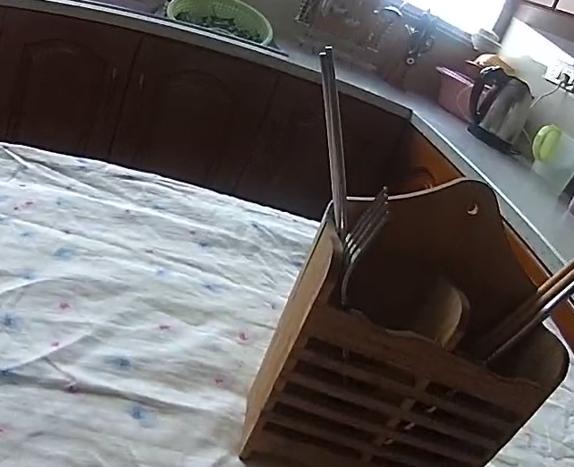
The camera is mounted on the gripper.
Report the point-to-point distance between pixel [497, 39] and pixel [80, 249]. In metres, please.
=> 2.0
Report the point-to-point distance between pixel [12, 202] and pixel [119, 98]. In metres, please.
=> 0.9
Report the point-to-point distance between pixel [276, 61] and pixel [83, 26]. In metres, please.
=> 0.5
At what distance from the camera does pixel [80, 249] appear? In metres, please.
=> 0.4
